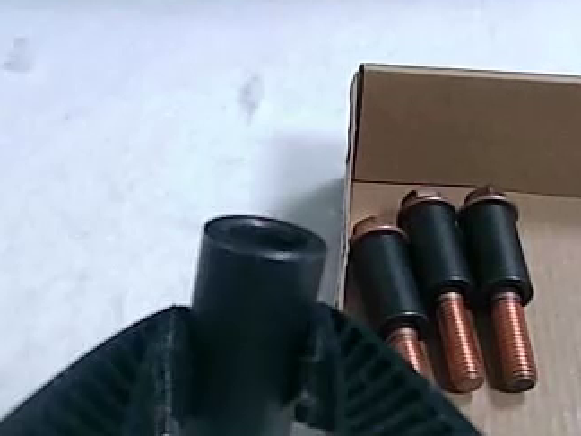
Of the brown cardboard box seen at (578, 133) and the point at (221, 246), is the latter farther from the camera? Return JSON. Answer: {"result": false}
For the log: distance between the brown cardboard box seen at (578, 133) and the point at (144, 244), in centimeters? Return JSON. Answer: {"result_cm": 15.4}
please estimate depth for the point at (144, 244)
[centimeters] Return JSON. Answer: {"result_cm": 27.9}
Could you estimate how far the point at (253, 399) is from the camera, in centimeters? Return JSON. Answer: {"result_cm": 13.1}
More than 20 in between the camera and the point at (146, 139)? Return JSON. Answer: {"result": false}
